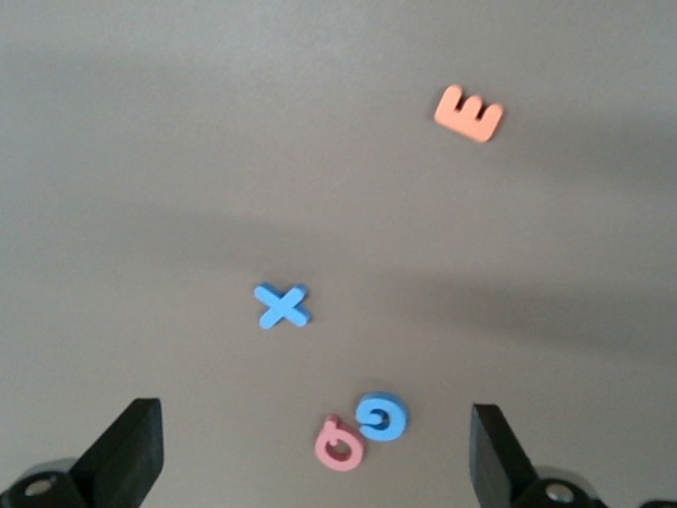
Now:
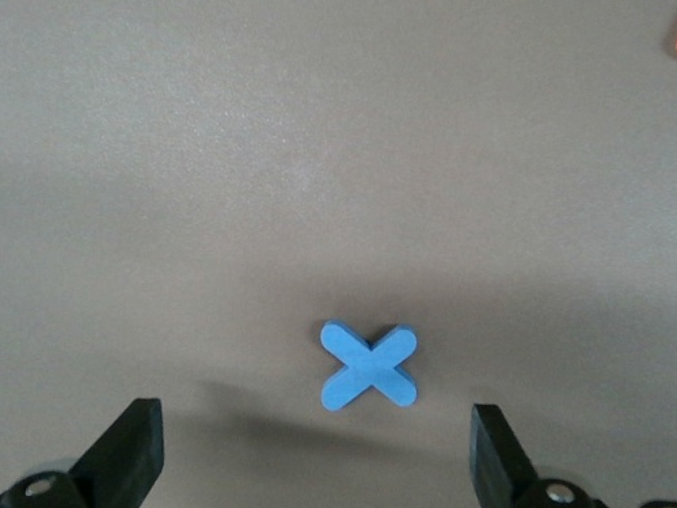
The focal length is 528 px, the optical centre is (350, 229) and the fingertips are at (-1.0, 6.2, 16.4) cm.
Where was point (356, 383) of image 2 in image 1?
[275, 316]
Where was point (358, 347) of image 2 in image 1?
[274, 297]
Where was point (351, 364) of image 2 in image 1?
[271, 306]
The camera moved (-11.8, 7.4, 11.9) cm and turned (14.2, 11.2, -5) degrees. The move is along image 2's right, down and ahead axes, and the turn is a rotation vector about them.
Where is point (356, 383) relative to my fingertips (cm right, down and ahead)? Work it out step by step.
Match in image 1: (275, 316)
Lens distortion: small
Corrected for the turn = (275, 316) rotated by (-14.2, -11.2, 5) degrees = (140, 455)
Disparity in x = 140 - 356 = -216 px
Pixels from centre = 140 - 350 = -210 px
Depth = (focal length × move right - pixels from centre × move ahead) / disparity = (528 × (-11.8) - (-210) × 11.9) / (-216) = (-6230.4 - (-2499)) / (-216) = -3731.4 / (-216) = 17.3 cm
Right of the camera = (x - centre x) × depth / focal length = (356 - 350) × 17.3 / 528 = 0.2 cm
Down from the camera = (y - centre y) × depth / focal length = (383 - 229) × 17.3 / 528 = 5.0 cm
From the fingertips = (right, down, depth) - fingertips = (0.2, 5.0, 17.3) - (-1.0, 6.2, 16.4) = (1.2, -1.2, 0.9) cm
Would the fingertips close on that exact spot? maybe
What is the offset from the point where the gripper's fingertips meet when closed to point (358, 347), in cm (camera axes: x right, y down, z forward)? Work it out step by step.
Match in image 1: (274, 297)
Lens distortion: small
Corrected for the turn = (274, 297) rotated by (-14.2, -11.2, 5) degrees = (142, 432)
Disparity in x = 142 - 358 = -216 px
Pixels from centre = 142 - 350 = -208 px
Depth = (focal length × move right - pixels from centre × move ahead) / disparity = (528 × (-11.8) - (-208) × 11.9) / (-216) = (-6230.4 - (-2475.2)) / (-216) = -3755.2 / (-216) = 17.4 cm
Right of the camera = (x - centre x) × depth / focal length = (358 - 350) × 17.4 / 528 = 0.3 cm
Down from the camera = (y - centre y) × depth / focal length = (347 - 229) × 17.4 / 528 = 3.9 cm
From the fingertips = (right, down, depth) - fingertips = (0.3, 3.9, 17.4) - (-1.0, 6.2, 16.4) = (1.3, -2.3, 1.0) cm
Would the fingertips close on that exact spot? no
